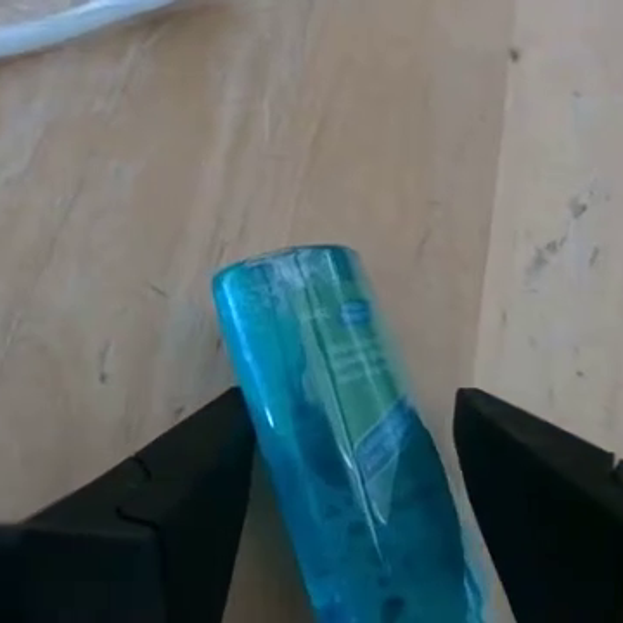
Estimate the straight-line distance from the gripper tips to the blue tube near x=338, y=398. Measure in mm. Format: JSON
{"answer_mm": 28}
